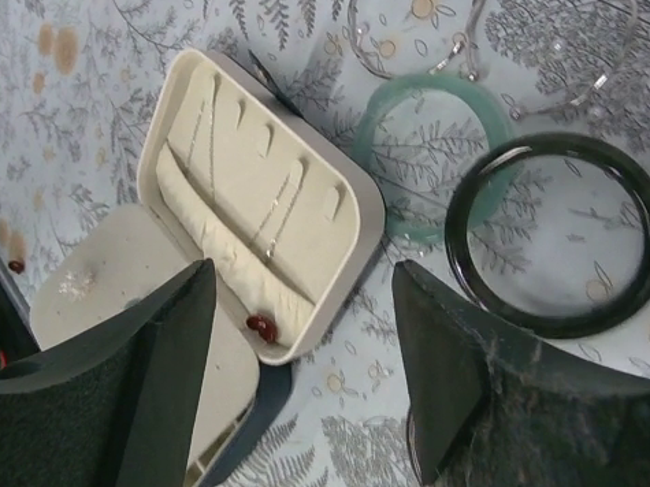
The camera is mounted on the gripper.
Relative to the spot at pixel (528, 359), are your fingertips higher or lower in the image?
Higher.
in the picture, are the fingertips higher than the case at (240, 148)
No.
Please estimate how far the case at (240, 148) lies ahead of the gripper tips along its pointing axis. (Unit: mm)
123 mm.
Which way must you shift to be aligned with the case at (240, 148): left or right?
Left.
